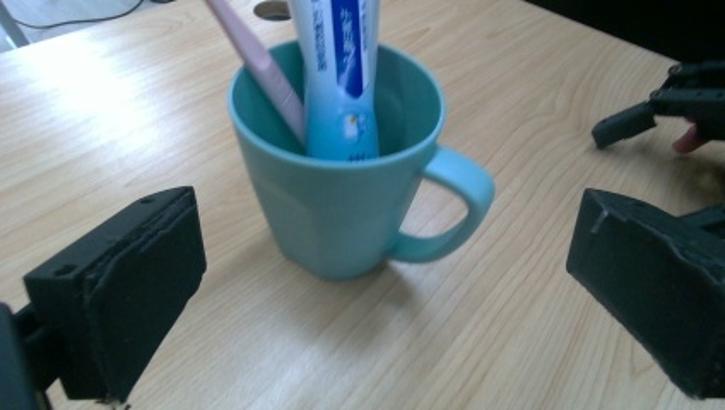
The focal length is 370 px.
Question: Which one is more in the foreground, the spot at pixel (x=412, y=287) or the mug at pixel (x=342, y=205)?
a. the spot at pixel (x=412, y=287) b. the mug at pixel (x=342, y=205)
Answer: b

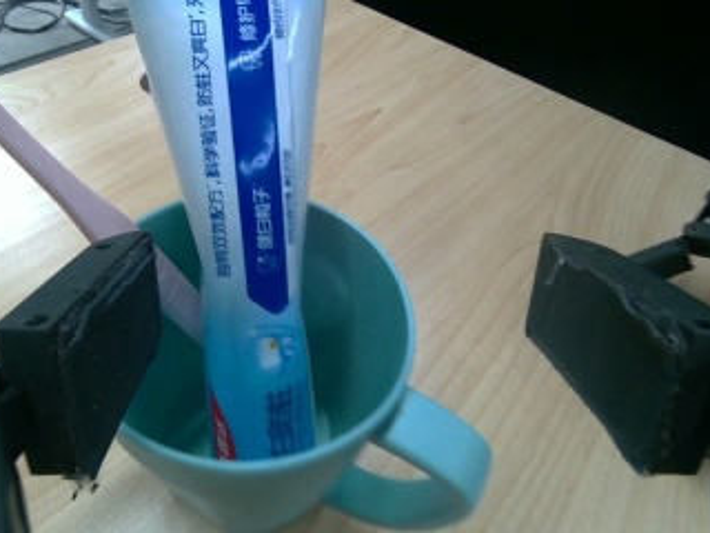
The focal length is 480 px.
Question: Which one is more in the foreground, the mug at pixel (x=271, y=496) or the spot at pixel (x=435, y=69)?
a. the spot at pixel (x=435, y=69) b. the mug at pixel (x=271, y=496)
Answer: b

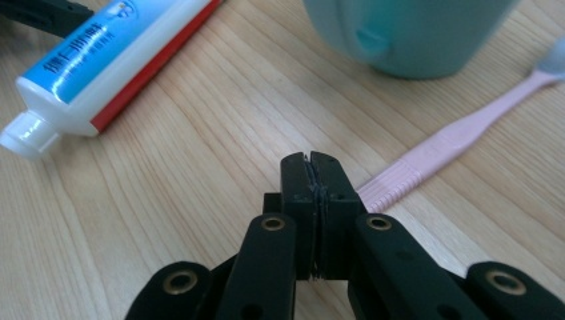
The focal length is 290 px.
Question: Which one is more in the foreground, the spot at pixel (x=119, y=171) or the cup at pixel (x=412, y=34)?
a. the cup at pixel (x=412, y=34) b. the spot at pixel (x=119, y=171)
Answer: a

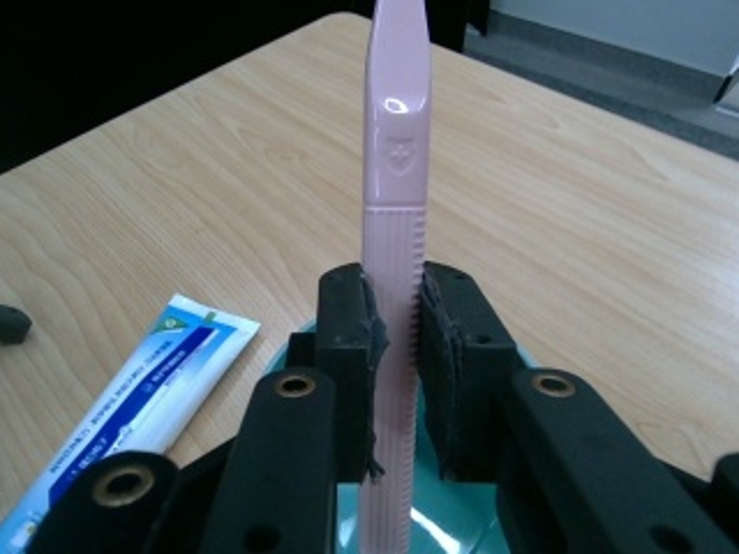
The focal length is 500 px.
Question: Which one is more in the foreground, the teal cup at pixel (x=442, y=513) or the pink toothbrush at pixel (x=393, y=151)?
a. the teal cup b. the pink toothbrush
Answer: b

